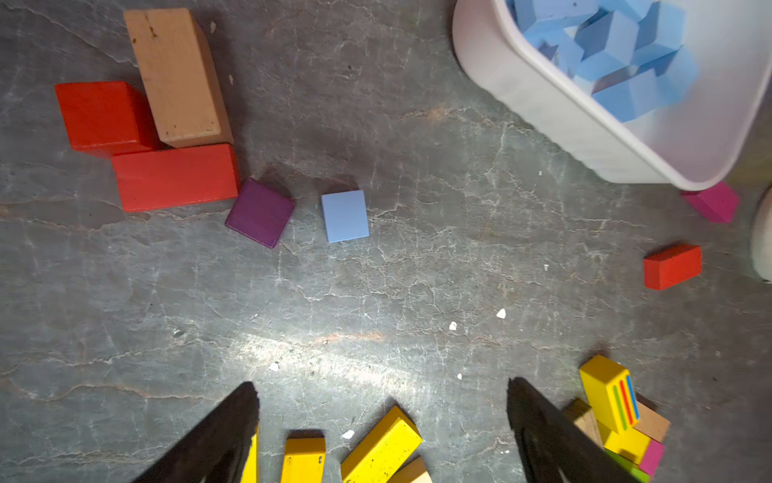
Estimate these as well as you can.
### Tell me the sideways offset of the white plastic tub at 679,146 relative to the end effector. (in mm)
259 to the right

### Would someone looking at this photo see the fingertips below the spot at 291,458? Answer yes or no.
No

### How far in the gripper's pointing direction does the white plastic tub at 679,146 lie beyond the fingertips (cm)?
18.2

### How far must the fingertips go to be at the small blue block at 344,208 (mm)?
114

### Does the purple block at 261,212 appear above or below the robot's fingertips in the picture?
Above

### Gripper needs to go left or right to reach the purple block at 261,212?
left

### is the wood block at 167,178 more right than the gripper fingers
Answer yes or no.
No

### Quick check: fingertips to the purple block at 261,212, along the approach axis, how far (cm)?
8.3

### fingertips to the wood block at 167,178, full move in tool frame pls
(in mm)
122 to the left, 47 up, 90 forward

